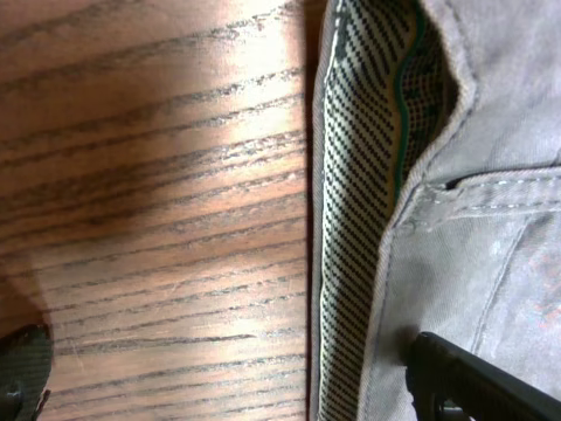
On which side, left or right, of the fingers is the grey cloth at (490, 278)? Right, that's it.
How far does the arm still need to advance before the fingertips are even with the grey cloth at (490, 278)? 1.4 cm more.
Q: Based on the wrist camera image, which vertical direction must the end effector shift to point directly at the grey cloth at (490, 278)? Up, in the image.
